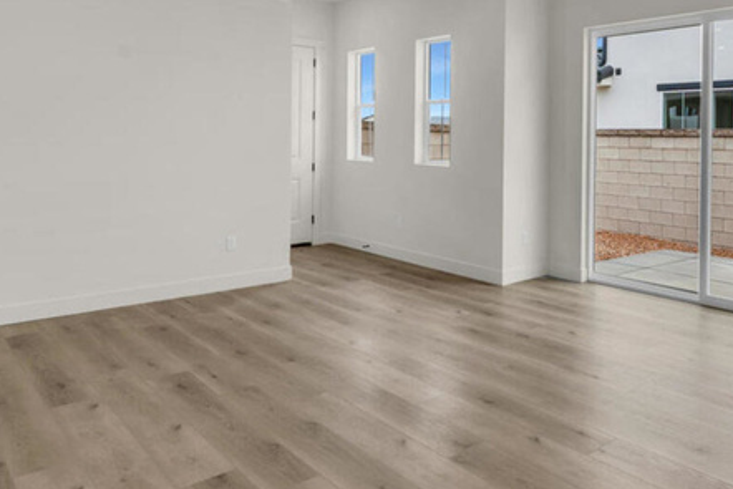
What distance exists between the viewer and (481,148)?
18.8 ft

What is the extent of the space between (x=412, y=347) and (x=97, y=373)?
1.69 meters

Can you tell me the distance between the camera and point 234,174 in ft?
18.8

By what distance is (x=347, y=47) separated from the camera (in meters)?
7.41

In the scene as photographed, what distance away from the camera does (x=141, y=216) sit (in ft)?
17.8

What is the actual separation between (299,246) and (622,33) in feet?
14.3

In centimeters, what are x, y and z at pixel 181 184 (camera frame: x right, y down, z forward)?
(-136, -53, 554)

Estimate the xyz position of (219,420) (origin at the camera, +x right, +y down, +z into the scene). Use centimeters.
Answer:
(-60, 75, 332)

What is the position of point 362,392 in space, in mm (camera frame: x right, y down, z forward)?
(33, 705, 3533)

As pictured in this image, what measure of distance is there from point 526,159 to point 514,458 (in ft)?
11.4

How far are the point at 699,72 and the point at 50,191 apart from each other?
486cm

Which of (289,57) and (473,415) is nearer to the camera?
(473,415)

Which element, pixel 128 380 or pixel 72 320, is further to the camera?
pixel 72 320

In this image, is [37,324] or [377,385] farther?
[37,324]

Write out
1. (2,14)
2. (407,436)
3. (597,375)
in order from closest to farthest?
(407,436), (597,375), (2,14)

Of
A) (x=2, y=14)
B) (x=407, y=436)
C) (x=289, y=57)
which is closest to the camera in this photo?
(x=407, y=436)

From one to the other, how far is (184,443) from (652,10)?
4.31 meters

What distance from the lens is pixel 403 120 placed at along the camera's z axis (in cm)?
662

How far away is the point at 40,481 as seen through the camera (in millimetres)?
2885

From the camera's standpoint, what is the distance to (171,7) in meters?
5.24

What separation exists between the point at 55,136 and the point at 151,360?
1876 mm

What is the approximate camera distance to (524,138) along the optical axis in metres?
5.64

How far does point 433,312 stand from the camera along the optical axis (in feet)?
16.2
